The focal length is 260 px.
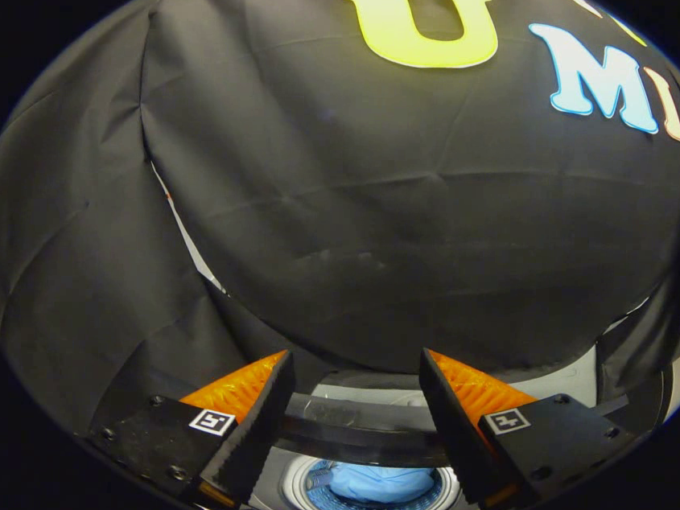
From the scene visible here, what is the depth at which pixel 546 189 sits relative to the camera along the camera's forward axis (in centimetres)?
45.4

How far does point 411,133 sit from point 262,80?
13.38 inches

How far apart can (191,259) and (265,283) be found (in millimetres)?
218

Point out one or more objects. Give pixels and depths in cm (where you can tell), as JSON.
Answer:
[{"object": "washing machine", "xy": [291, 489]}, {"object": "clothes", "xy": [381, 483]}, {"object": "small white square", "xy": [212, 421]}, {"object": "lid", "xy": [360, 429]}, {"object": "black cloth", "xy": [404, 220], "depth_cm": 58.5}]

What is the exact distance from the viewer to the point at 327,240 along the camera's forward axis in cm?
63.0

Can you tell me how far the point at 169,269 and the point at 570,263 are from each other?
1050 mm

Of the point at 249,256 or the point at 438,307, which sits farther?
the point at 438,307

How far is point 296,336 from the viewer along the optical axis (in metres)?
0.866

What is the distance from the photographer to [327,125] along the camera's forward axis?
1.575ft

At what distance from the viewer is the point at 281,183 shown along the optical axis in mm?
548

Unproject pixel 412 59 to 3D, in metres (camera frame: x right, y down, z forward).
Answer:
(0.133, -0.456, 0.371)

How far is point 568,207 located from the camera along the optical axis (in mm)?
452

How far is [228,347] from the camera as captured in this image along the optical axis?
0.701 m

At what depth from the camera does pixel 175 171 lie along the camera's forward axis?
483mm

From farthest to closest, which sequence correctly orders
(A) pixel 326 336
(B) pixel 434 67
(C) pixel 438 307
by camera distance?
(A) pixel 326 336 → (C) pixel 438 307 → (B) pixel 434 67

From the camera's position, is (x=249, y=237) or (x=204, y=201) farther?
(x=249, y=237)

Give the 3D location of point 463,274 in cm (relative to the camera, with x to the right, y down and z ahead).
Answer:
(32.2, 6.0, 63.7)

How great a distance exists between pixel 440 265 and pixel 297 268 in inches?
14.51
